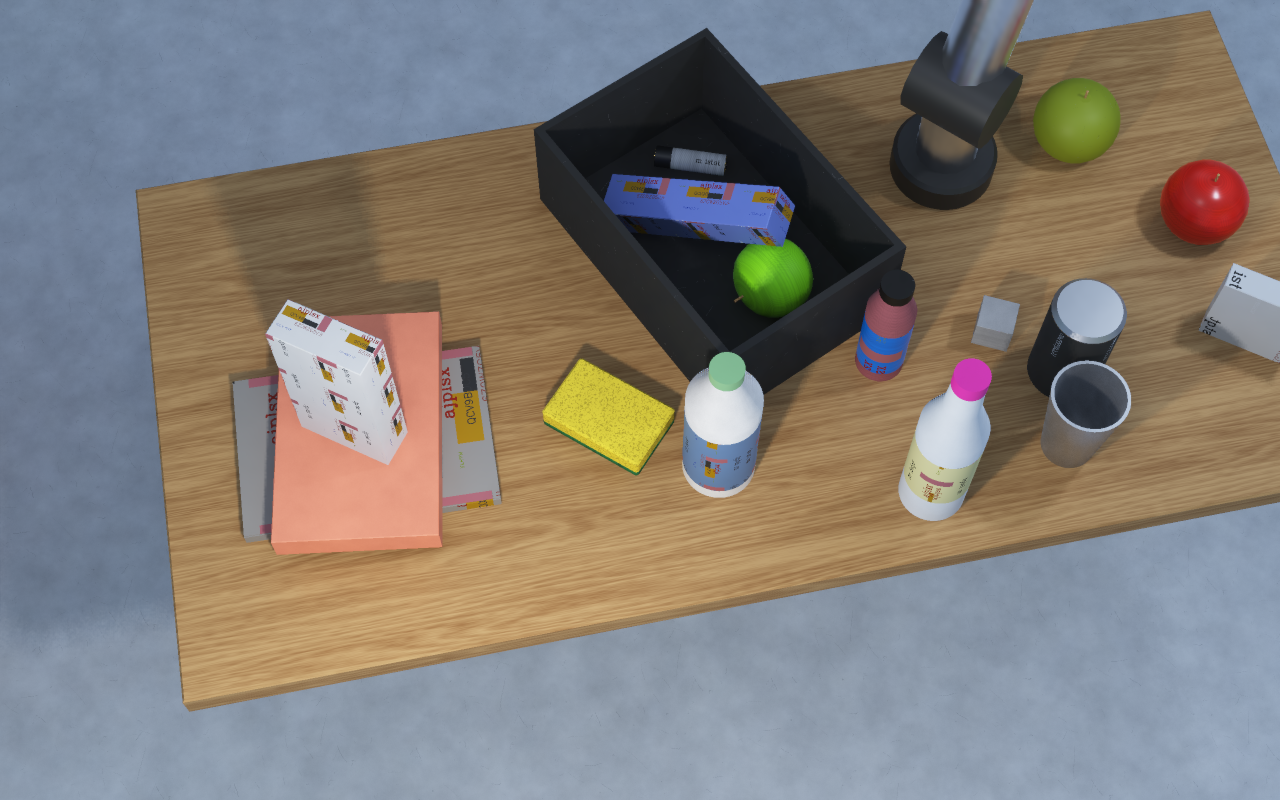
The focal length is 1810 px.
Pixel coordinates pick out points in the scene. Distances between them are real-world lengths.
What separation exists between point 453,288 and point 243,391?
222 millimetres

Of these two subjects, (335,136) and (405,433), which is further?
(335,136)

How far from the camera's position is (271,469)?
1641 mm

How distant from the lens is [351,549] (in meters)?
1.601

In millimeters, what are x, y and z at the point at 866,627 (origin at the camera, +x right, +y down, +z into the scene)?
(296, 298, 2364)

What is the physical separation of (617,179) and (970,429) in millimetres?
447

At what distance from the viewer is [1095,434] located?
1566 millimetres

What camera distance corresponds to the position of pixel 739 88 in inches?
67.74

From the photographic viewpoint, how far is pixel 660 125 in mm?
1802

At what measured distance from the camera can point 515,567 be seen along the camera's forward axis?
1612 mm

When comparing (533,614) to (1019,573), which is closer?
(533,614)

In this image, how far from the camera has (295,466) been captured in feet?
5.280

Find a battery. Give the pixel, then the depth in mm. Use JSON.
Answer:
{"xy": [690, 160], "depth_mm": 1777}

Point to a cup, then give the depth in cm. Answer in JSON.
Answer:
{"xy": [1086, 407], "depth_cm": 164.4}

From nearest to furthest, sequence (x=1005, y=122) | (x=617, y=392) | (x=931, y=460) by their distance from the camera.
(x=931, y=460), (x=617, y=392), (x=1005, y=122)

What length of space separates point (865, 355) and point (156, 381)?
2.173ft

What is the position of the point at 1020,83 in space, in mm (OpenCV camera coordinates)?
(353, -294, 1677)

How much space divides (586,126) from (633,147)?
0.098 meters

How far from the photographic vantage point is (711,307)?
1.726 m
